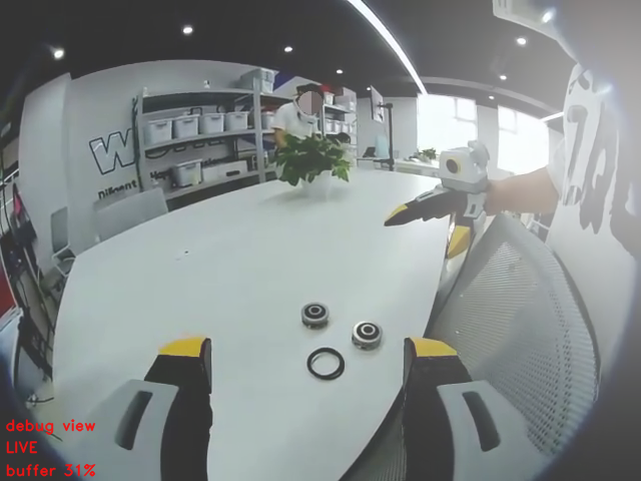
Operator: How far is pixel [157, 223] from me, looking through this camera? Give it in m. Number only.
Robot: 0.78
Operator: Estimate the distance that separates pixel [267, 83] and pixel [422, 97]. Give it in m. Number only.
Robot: 4.06
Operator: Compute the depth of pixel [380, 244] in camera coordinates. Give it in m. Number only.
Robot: 0.53
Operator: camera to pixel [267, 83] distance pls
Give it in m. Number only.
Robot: 2.21
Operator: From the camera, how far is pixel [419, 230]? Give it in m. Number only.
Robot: 0.60
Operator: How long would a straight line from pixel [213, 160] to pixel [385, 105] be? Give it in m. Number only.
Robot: 2.27
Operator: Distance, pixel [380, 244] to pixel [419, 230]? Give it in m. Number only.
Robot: 0.18
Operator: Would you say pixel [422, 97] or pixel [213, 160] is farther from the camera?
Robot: pixel [422, 97]
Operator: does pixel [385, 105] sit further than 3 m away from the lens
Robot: no
